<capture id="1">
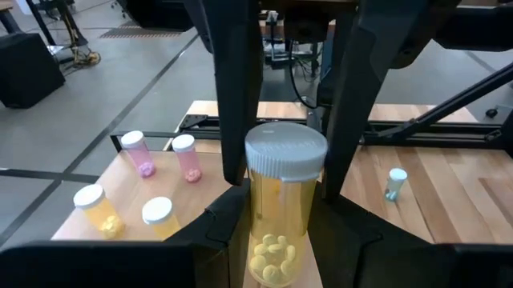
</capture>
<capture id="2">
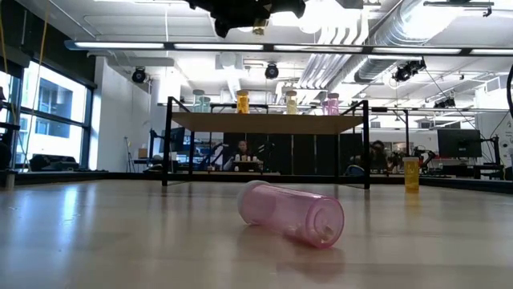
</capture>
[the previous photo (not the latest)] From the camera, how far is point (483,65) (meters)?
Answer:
Maybe 2.63 m.
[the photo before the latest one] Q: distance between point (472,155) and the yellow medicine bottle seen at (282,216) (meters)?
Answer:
0.63 m
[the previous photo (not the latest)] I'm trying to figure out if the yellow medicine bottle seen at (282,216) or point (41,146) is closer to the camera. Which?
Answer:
The yellow medicine bottle seen at (282,216) is in front.
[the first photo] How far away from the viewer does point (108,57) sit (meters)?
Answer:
I'd say 3.35 m.
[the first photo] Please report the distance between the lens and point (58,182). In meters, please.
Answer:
1.70 m.
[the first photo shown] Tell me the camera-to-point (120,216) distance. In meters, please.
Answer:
0.30 m or so.
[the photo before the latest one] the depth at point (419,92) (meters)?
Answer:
I'd say 2.32 m.
